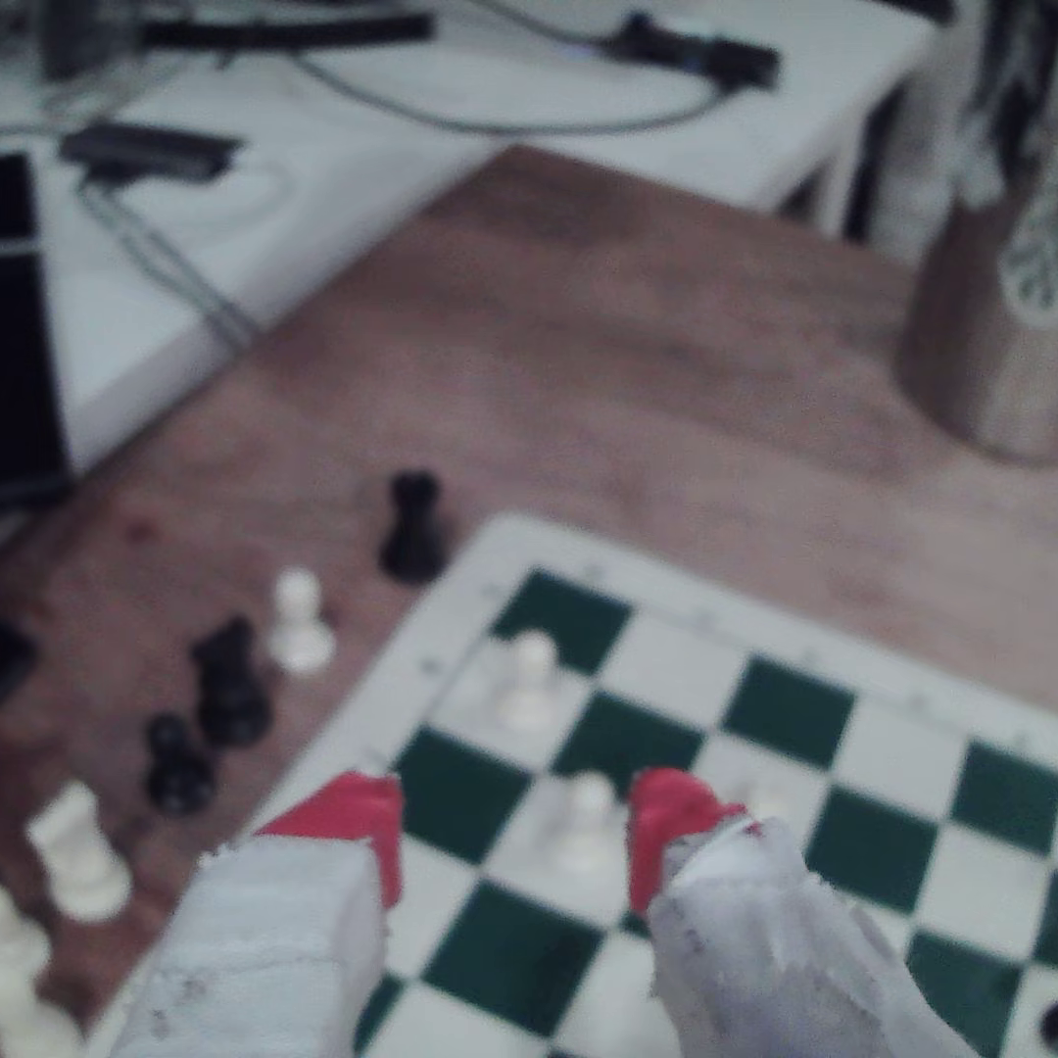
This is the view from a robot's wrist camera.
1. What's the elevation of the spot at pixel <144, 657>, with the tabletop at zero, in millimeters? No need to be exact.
0 mm
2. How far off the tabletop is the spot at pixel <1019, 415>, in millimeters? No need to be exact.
18 mm
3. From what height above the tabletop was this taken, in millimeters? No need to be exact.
263 mm
